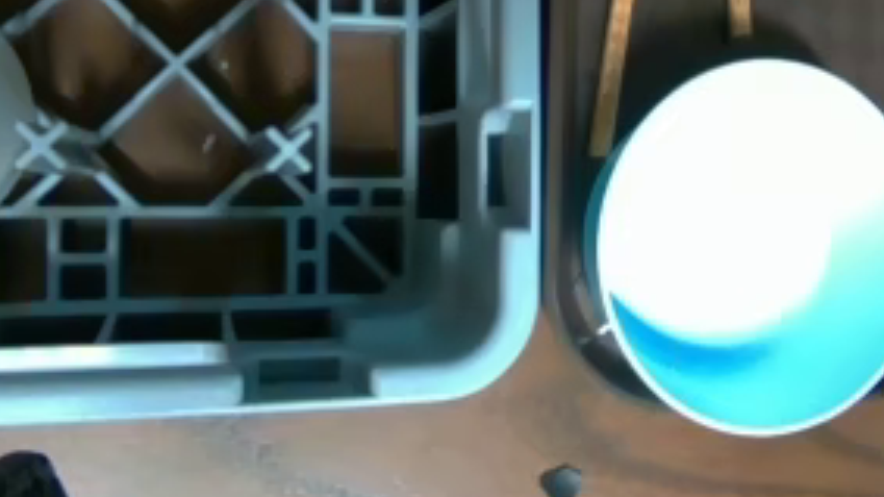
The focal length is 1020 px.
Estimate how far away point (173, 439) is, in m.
0.310
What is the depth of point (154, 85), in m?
0.295
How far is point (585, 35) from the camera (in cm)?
35.3
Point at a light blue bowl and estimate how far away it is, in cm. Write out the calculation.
Location: (757, 214)
Endpoints: (683, 88), (843, 407)
Size in the image = √((843 − 683)² + (407 − 88)²) = 357 px
Real size ≈ 11.6 cm
Depth = focal length × real size ÷ size in the image = 1020 × 11.6 ÷ 357 = 33.1 cm
